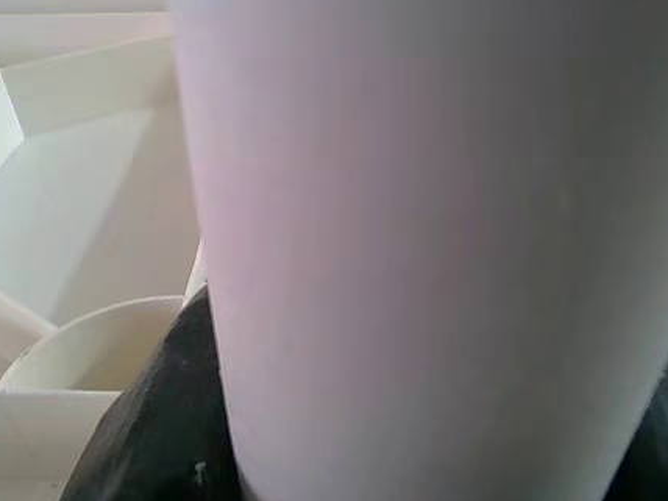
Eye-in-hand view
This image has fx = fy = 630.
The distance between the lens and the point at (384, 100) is 4.4 centimetres.
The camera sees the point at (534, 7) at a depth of 4.0 centimetres.
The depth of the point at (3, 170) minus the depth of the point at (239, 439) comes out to 20.8 centimetres.
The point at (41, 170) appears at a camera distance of 26.6 centimetres.
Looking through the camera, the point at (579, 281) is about 5.1 centimetres away.
